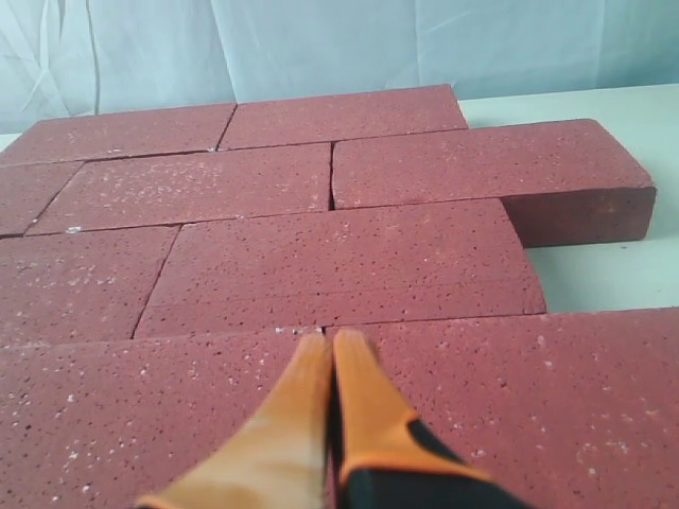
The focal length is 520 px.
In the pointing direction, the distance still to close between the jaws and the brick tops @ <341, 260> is 8.3 inches.
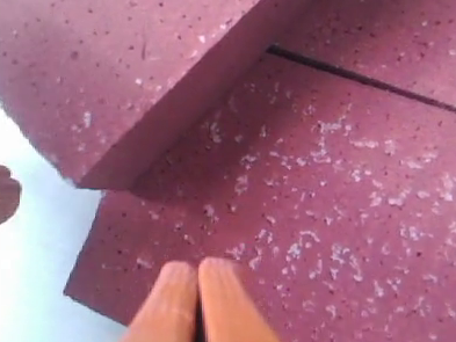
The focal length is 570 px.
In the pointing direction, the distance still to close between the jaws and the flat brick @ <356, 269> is 2.9 inches.
